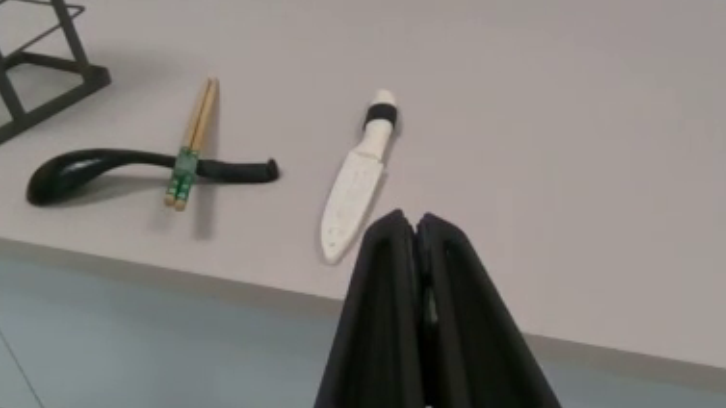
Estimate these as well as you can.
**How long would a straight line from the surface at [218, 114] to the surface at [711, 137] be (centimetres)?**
37.3

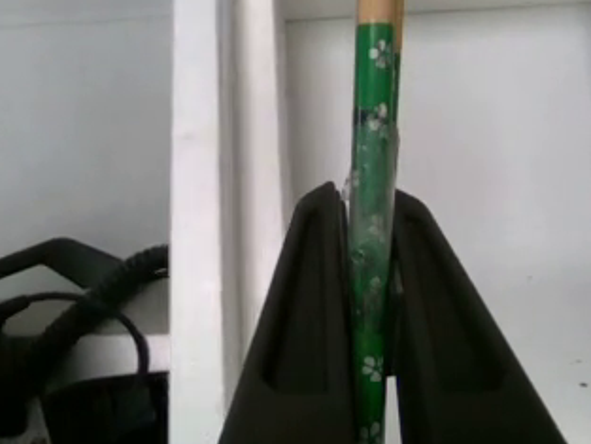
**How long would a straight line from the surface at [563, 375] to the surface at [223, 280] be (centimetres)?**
22.4

